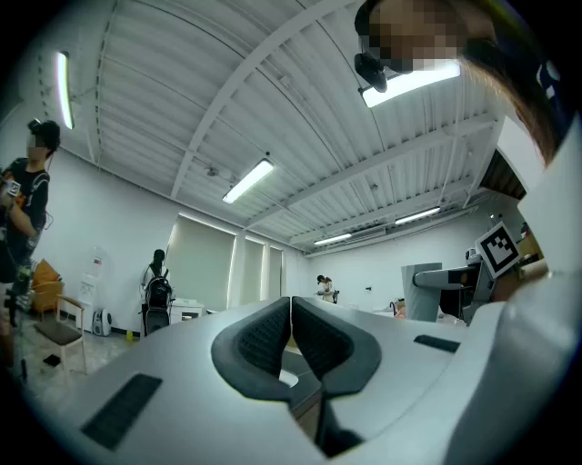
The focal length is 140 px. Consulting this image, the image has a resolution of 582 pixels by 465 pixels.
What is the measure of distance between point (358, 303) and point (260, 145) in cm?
594.3

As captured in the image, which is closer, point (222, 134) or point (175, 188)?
point (222, 134)

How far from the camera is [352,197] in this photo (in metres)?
3.374

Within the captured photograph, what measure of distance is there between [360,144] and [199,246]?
14.899ft

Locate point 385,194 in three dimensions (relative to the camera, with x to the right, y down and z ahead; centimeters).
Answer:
(252.3, -101.0, 322.4)

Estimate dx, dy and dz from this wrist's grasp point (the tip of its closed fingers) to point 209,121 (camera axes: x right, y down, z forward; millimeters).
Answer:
(-1166, -1625, 1339)

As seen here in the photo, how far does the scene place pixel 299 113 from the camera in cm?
160.2

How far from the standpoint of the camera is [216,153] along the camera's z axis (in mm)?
2095

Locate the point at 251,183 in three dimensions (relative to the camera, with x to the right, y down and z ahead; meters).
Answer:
(-0.703, -0.845, 2.273)

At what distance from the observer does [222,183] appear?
9.341 ft

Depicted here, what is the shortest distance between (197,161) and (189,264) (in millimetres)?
2644

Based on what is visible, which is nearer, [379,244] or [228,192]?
[228,192]

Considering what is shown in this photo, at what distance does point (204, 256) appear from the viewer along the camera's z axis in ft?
11.579

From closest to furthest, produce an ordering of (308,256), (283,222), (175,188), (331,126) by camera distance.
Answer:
(331,126) < (175,188) < (283,222) < (308,256)

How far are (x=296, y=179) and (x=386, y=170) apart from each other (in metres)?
1.999

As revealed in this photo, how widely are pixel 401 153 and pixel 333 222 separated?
3044 millimetres

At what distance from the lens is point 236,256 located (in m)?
4.244

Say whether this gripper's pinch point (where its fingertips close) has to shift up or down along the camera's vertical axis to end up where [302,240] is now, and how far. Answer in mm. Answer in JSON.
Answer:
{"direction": "down", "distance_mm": 276}

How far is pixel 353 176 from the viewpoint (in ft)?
7.835

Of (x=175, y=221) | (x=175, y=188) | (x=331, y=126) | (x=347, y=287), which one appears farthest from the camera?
(x=347, y=287)

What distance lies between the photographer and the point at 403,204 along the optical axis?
3340 mm

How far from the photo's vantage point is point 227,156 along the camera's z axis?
2199 mm

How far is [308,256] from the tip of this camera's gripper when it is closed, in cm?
626.9

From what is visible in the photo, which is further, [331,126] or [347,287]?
[347,287]

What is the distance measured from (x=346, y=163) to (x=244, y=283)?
14.745ft

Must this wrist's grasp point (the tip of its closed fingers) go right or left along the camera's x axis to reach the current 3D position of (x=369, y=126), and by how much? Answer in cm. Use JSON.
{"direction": "right", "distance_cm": 123.2}

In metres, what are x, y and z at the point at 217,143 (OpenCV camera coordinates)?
(-1.258, -1.507, 1.936)
